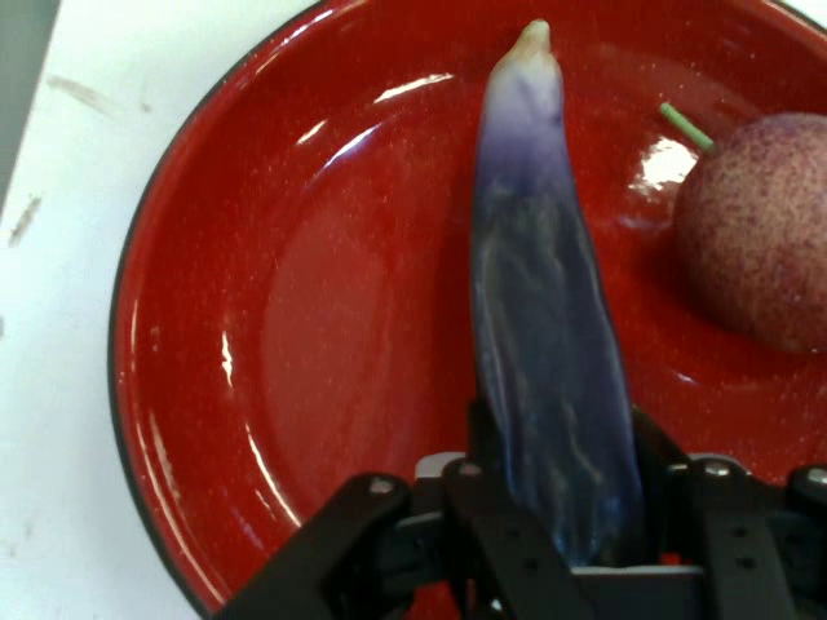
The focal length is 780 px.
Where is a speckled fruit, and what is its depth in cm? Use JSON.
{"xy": [763, 246], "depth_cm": 19.8}
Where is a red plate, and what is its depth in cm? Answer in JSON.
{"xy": [259, 389], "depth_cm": 24.9}
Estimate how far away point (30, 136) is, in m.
0.296
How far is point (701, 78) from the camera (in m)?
0.260
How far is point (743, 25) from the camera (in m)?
0.244
